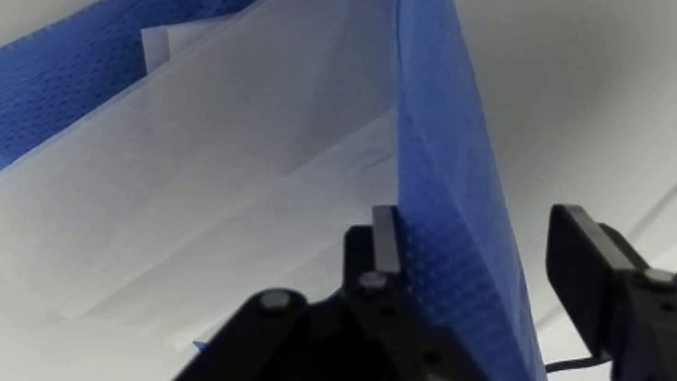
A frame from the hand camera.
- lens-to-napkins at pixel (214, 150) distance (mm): 280
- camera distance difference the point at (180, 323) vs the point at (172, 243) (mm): 47
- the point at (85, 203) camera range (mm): 275
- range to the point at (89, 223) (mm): 284
